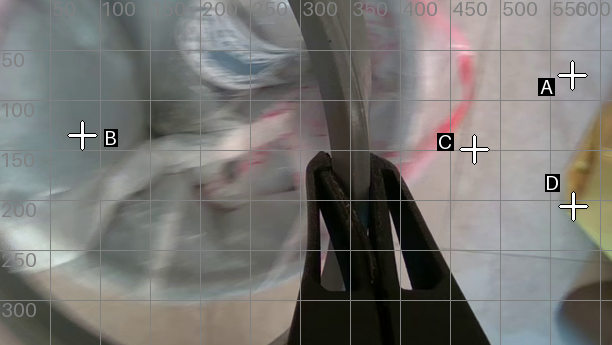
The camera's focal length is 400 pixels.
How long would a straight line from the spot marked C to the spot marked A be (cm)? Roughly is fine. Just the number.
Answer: 15
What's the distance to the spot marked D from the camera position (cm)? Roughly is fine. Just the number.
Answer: 50
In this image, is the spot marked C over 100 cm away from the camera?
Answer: No.
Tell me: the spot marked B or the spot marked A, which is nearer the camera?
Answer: spot marked B
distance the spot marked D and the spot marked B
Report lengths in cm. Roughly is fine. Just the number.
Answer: 56
